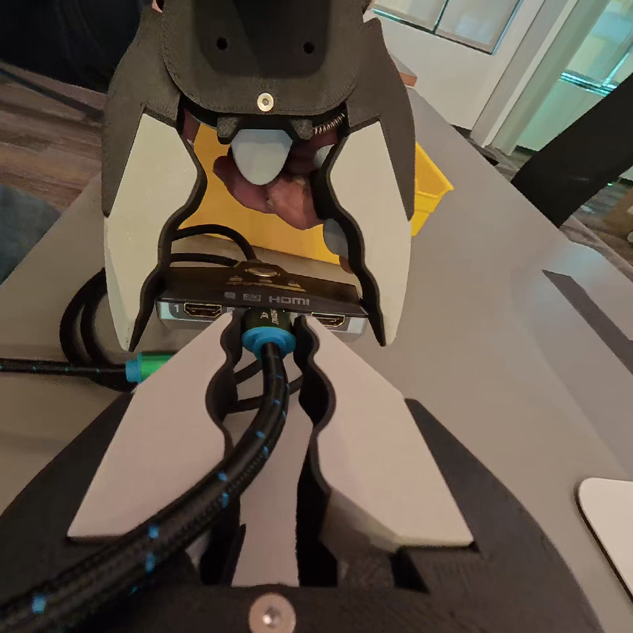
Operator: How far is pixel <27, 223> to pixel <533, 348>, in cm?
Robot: 48.8 centimetres
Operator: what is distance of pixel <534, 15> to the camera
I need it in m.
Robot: 4.617 metres
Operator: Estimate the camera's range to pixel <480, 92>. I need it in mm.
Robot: 5000 millimetres
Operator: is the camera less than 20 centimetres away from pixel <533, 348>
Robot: No
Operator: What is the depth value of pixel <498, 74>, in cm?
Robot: 491.4 centimetres
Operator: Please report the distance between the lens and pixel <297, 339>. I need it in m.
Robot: 0.132 metres
